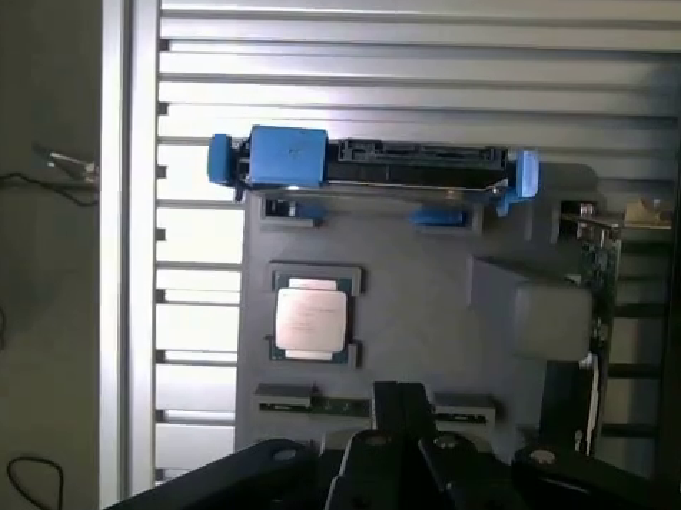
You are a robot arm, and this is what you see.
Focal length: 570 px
Q: Please give distance of the surface at (15, 419) from the thin green strip at (316, 403). In centimetres, please. No need to be exact. Leave out the unit.
A: 120
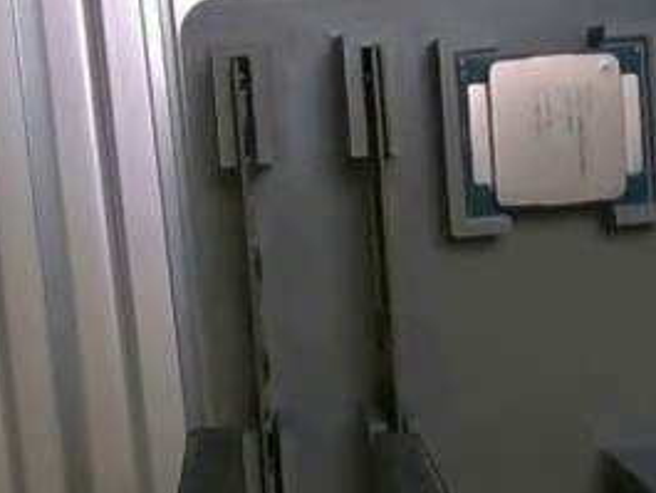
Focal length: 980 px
Q: Please give distance of the surface at (639, 236) from the grey holder tray at (545, 377). In centimetres, please. No need to be exact. Leave out the unit.
A: 5
